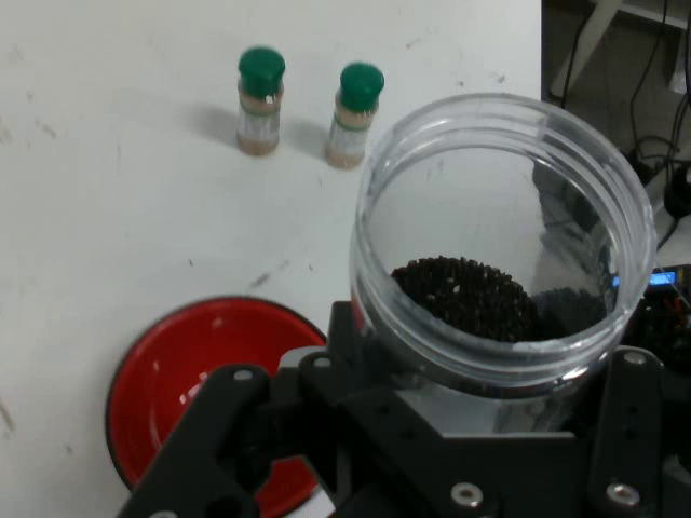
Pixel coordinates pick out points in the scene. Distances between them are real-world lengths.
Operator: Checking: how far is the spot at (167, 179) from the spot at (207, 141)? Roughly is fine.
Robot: about 5 centimetres
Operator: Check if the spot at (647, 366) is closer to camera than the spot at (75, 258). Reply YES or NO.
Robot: YES
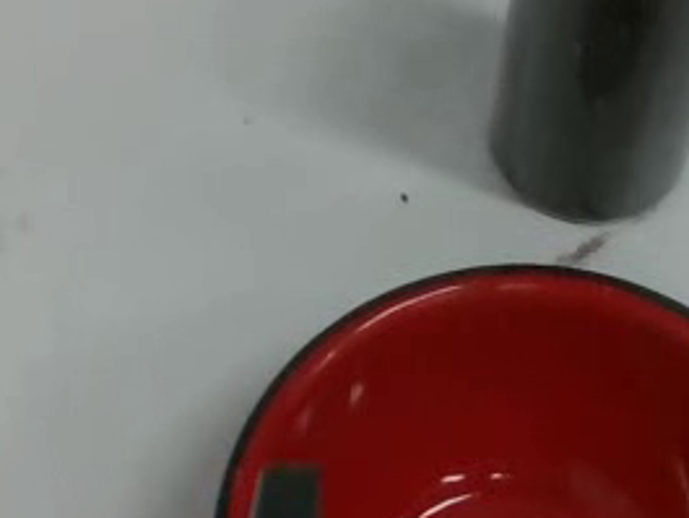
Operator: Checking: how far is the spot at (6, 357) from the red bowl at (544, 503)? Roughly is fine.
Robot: about 16 centimetres
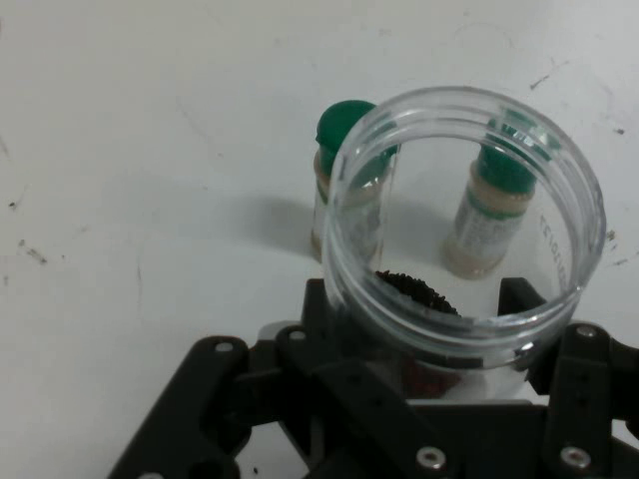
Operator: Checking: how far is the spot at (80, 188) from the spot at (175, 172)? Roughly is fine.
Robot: about 6 centimetres
